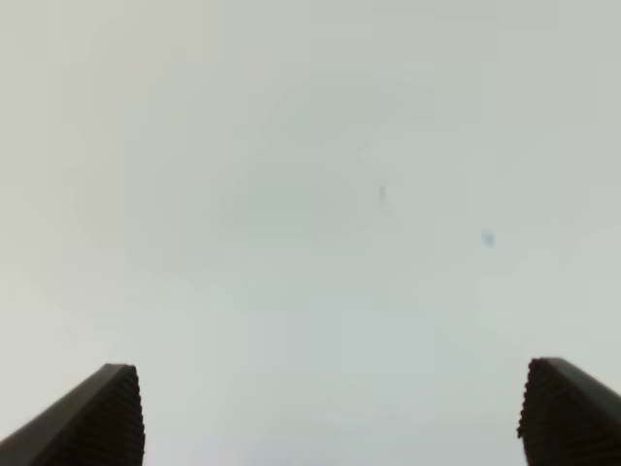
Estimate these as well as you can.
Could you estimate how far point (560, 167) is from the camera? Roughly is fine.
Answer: It's 14 in away.
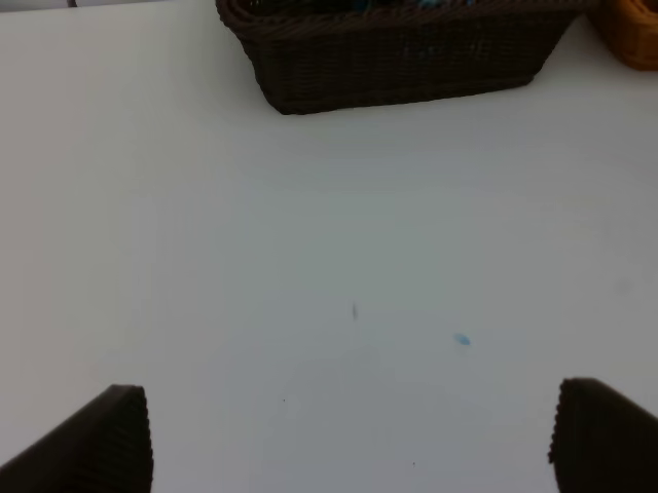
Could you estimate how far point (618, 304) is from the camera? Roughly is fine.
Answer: It's 17 in away.
